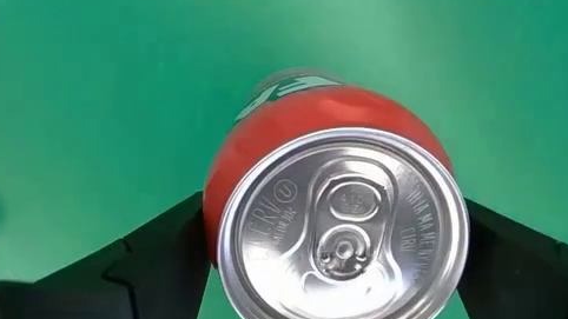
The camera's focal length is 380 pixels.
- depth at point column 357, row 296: 8.7 cm.
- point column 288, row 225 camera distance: 8.3 cm.
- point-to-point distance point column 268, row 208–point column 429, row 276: 3.9 cm.
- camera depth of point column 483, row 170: 21.4 cm.
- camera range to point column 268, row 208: 8.1 cm.
